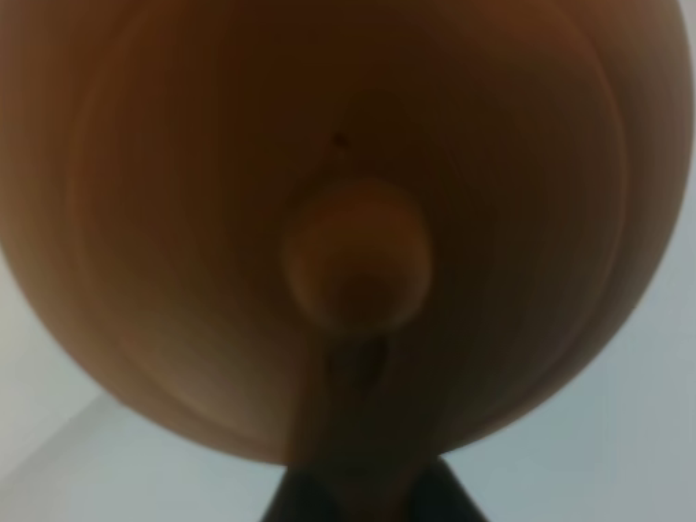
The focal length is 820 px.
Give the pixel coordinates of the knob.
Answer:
[358,258]

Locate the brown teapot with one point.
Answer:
(332, 162)

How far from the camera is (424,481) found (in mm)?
106

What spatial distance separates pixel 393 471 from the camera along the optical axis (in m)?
0.110

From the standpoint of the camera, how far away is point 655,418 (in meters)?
0.268

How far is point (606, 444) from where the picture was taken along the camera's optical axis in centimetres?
27.5

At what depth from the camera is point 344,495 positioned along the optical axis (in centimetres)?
10.9

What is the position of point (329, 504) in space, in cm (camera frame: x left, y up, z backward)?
(0.2, -3.0, -10.2)

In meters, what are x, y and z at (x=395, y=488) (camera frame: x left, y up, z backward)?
(-0.006, -0.030, -0.109)

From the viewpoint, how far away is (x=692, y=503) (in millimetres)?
281

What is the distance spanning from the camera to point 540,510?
0.288 m

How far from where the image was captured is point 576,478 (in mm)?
282
